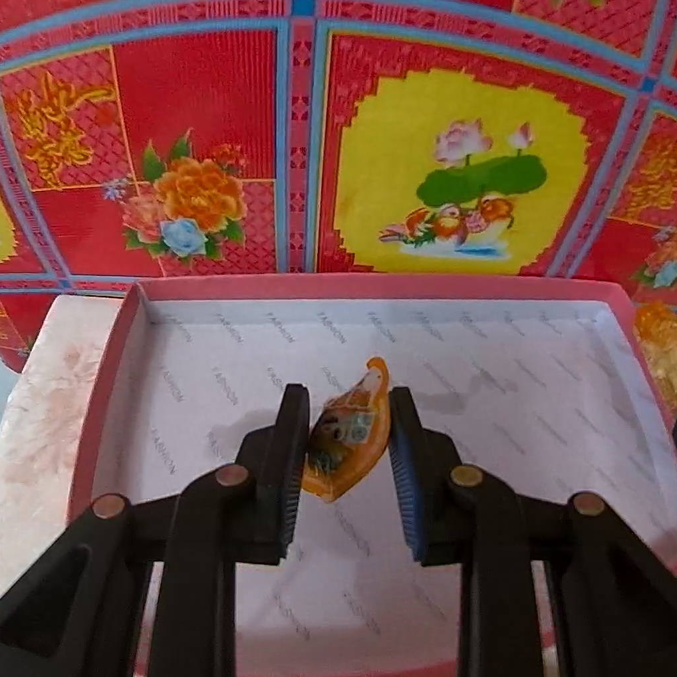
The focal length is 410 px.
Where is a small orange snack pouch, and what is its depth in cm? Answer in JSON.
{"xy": [350, 434], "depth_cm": 10.7}
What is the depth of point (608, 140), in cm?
14.8
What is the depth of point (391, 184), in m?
0.171
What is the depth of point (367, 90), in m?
0.139
